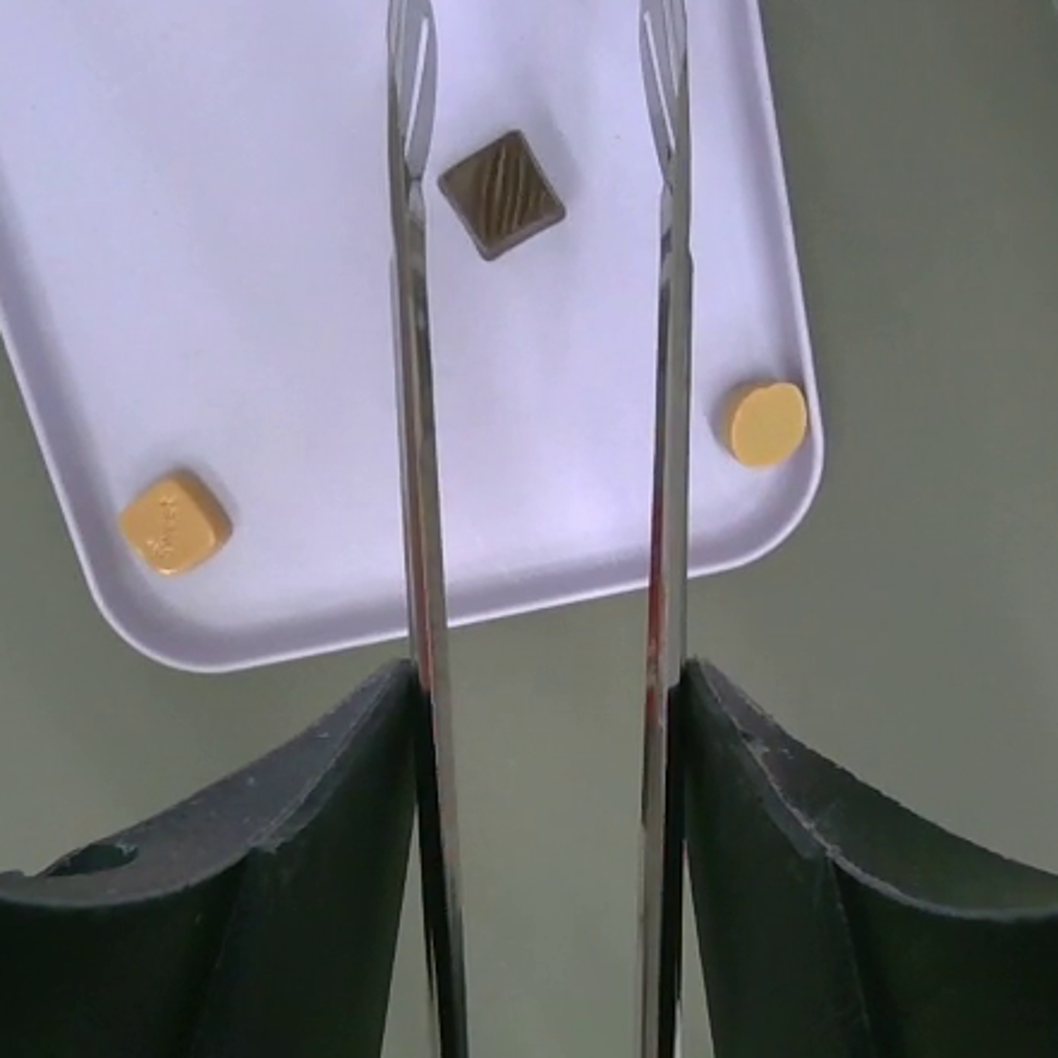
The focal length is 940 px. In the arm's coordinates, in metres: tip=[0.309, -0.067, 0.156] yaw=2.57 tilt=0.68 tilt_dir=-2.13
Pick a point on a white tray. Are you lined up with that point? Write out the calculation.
White tray: pixel (159, 135)
Going straight down, the gripper lands at: (560, 527)
Gap right in the picture ~ -0.112 m
Gap up in the picture ~ 0.112 m
Picture right, in the arm's axes = (cos(yaw), sin(yaw)) = (cos(2.57), sin(2.57)) = (-0.841, 0.541)
Picture up, in the arm's axes = (-sin(yaw), cos(yaw)) = (-0.541, -0.841)
Move = gap right * picture right + gap up * picture up = -0.112 * (-0.841, 0.541) + 0.112 * (-0.541, -0.841) = (0.034, -0.155) m
Goal = tip + move = (0.309, -0.067) + (0.034, -0.155) = (0.343, -0.222) m
Distance to move = sqrt(0.034**2 + (-0.155)**2) = 0.159 m
Lined up (within 0.02 m)? 0.159 >= 0.02, so no
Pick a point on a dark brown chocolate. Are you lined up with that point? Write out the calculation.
Dark brown chocolate: pixel (501, 192)
Going straight down, the gripper lands at: (560, 527)
Gap right in the picture ~ -0.016 m
Gap up in the picture ~ 0.095 m
Picture right, in the arm's axes = (cos(yaw), sin(yaw)) = (cos(2.57), sin(2.57)) = (-0.841, 0.541)
Picture up, in the arm's axes = (-sin(yaw), cos(yaw)) = (-0.541, -0.841)
Move = gap right * picture right + gap up * picture up = -0.016 * (-0.841, 0.541) + 0.095 * (-0.541, -0.841) = (-0.038, -0.089) m
Goal = tip + move = (0.309, -0.067) + (-0.038, -0.089) = (0.271, -0.156) m
Distance to move = sqrt((-0.038)**2 + (-0.089)**2) = 0.097 m
Lined up (within 0.02 m)? 0.097 >= 0.02, so no
